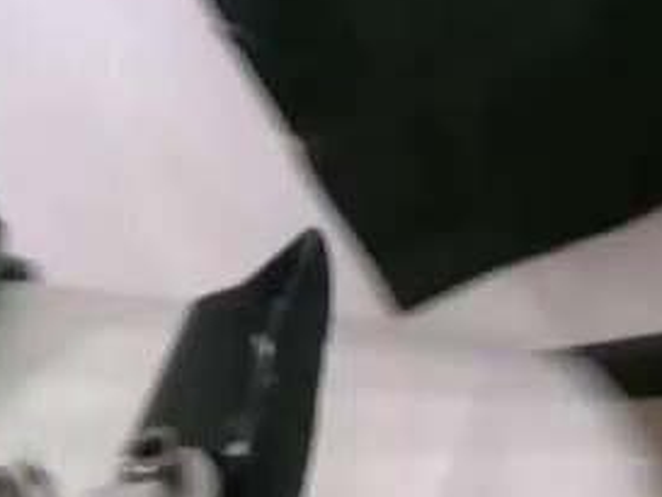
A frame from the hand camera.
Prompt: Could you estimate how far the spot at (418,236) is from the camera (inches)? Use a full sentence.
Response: The distance from the camera to the spot at (418,236) is 18.8in.

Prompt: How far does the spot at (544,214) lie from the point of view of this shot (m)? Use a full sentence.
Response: The camera is separated from the spot at (544,214) by 0.450m.

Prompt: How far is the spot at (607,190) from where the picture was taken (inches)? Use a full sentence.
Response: The camera sees the spot at (607,190) at a depth of 17.1in.

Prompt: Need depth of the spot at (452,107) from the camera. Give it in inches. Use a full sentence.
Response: Seen from the camera, the spot at (452,107) lies at a depth of 16.5in.

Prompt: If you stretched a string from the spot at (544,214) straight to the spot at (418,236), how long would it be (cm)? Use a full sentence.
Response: The distance of the spot at (544,214) from the spot at (418,236) is about 7.7cm.

